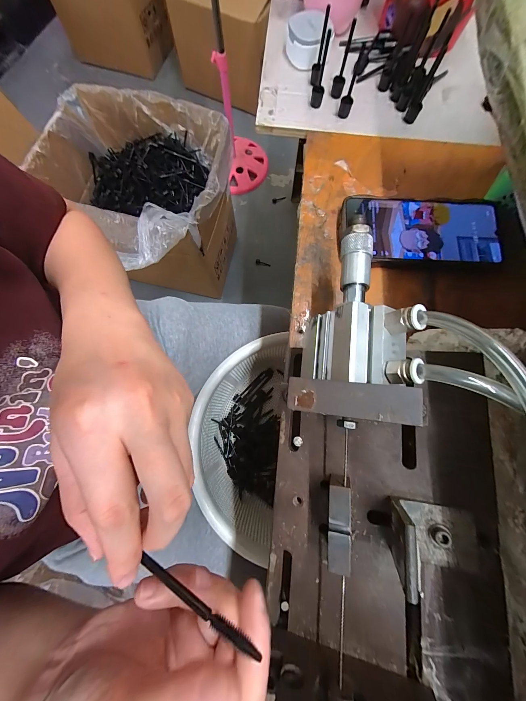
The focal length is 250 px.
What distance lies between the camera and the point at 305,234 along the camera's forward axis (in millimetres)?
273

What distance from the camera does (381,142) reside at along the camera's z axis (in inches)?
11.52

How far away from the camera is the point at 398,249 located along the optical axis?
10.07 inches

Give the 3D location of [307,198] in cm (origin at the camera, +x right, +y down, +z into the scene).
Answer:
(5.0, -17.3, 28.2)

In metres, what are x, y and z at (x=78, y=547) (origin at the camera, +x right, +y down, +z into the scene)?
(-0.228, 0.243, 0.307)

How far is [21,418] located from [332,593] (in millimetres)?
255

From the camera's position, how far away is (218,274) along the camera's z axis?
34.76 inches

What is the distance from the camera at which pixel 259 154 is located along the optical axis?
1121mm

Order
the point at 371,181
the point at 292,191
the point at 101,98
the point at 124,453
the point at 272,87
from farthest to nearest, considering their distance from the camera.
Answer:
1. the point at 292,191
2. the point at 101,98
3. the point at 272,87
4. the point at 371,181
5. the point at 124,453

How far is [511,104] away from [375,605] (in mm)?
335

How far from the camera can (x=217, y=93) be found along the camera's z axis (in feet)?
4.075

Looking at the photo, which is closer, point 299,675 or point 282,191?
point 299,675

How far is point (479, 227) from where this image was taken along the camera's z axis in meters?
0.260

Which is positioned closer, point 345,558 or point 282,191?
point 345,558

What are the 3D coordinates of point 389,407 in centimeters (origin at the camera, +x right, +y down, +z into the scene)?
(6.6, 3.0, 13.0)

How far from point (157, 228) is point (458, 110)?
53.0cm

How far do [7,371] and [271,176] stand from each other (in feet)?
4.256

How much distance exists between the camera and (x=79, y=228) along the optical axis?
9.12 inches

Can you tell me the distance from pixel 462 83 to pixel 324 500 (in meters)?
0.514

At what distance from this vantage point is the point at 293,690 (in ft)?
0.468

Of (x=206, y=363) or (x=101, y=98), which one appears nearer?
(x=206, y=363)

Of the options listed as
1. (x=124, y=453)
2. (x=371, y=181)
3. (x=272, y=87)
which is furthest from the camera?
(x=272, y=87)

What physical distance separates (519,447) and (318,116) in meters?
0.403
